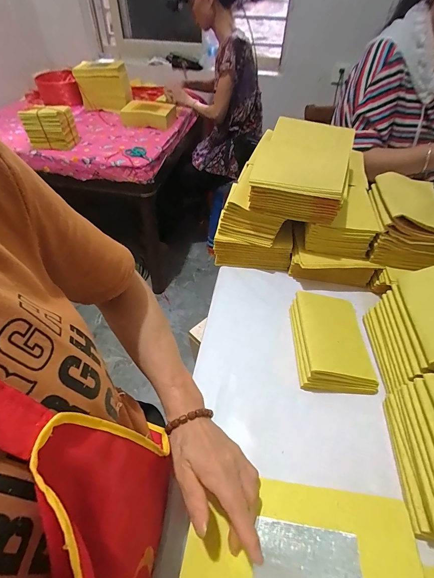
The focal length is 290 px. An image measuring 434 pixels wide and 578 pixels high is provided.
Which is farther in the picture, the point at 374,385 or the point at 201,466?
the point at 374,385

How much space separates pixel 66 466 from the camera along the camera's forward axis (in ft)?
0.538

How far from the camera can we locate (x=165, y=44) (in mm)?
1817

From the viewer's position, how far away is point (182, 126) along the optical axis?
169.3 cm

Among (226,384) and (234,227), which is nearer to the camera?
(226,384)

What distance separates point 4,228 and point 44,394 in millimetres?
111

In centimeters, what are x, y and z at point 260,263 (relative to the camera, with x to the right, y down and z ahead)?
(9.8, -5.6, 64.8)

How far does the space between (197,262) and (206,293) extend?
0.362 metres

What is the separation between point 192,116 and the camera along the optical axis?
5.481 feet

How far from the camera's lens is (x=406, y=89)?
0.797m

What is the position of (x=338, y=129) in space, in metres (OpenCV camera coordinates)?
(0.256, -0.335, 0.608)

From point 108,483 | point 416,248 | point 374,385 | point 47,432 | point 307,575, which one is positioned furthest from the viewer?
point 416,248

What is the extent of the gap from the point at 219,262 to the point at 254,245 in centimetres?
9.3

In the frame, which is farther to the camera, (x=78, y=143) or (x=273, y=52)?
(x=273, y=52)

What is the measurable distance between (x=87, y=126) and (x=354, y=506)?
1809 millimetres

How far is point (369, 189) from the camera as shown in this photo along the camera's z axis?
25.08 inches

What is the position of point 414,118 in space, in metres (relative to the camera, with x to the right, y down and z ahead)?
(0.569, -0.490, 0.831)

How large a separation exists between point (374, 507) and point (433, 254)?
0.435m

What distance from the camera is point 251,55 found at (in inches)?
54.22

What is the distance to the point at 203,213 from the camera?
6.759 ft

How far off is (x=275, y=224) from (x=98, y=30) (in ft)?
7.381

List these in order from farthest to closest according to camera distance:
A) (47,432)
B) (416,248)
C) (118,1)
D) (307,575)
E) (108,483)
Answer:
(118,1) → (416,248) → (307,575) → (108,483) → (47,432)

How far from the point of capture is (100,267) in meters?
0.273
